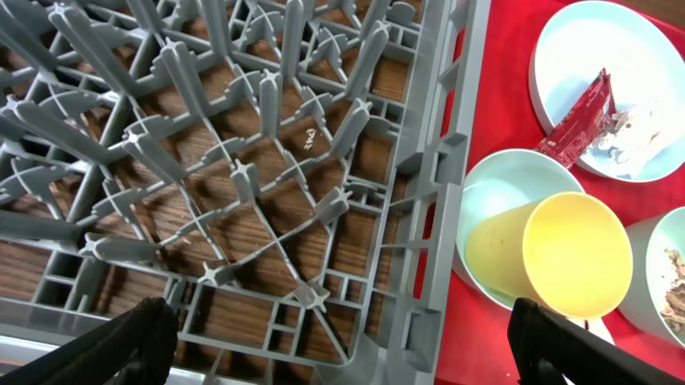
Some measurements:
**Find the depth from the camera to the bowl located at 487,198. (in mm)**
294

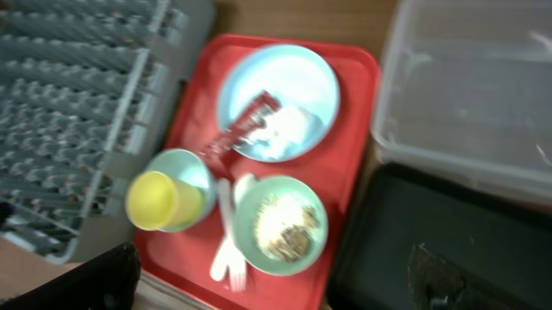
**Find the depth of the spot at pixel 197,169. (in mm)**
423

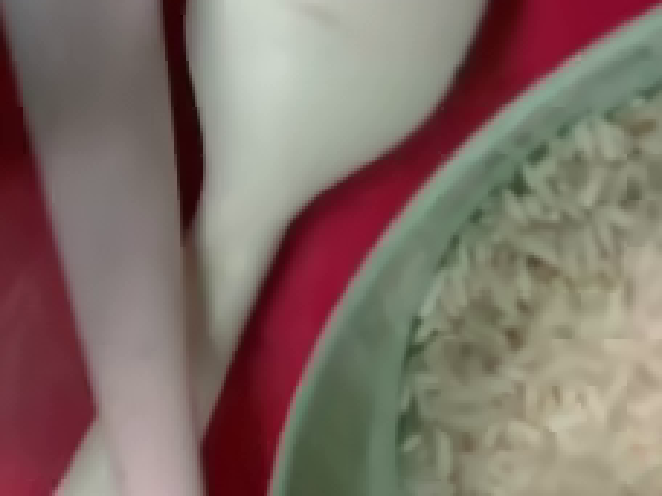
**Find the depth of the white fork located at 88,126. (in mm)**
118

